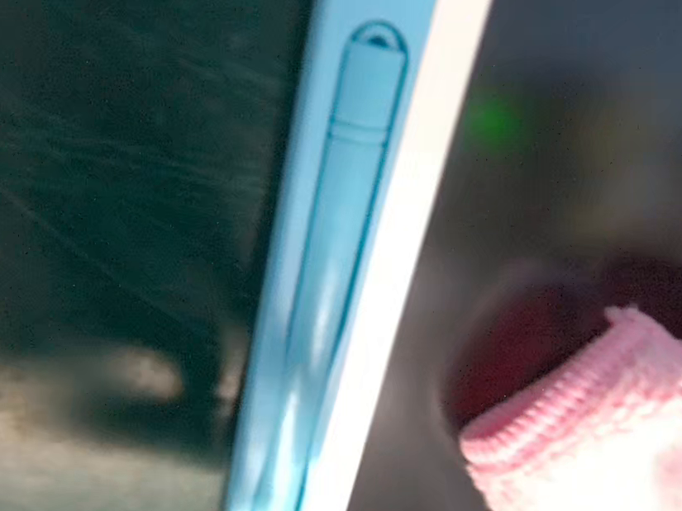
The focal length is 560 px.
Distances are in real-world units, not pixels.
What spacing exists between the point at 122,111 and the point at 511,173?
65mm

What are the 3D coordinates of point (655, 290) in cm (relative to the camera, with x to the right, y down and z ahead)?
(7.1, 0.7, 12.7)

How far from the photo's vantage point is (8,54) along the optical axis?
67 millimetres

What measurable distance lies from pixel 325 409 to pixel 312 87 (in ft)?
0.195

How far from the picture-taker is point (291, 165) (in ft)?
0.278

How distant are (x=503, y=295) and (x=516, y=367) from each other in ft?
0.065

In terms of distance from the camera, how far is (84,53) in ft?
0.226

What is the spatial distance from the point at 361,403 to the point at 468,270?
0.107 feet

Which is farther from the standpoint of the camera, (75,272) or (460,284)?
(460,284)

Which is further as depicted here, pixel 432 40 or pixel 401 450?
pixel 401 450

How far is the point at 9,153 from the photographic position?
0.236ft

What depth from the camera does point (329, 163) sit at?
8.6 cm

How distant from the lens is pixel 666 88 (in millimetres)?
101

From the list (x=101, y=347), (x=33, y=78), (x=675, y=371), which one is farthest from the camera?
(x=675, y=371)

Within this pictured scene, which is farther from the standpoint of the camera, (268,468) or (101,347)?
(268,468)

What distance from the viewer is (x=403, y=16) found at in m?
0.079

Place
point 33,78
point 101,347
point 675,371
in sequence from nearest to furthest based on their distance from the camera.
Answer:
1. point 33,78
2. point 101,347
3. point 675,371

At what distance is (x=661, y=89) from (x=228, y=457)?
104mm

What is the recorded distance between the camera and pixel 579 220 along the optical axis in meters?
0.109

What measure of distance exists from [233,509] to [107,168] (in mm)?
71

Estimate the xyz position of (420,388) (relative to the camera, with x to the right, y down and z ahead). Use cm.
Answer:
(1.6, 2.5, 11.7)

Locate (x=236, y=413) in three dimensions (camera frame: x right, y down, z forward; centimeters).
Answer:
(-1.9, 2.7, 10.6)

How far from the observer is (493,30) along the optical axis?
84mm
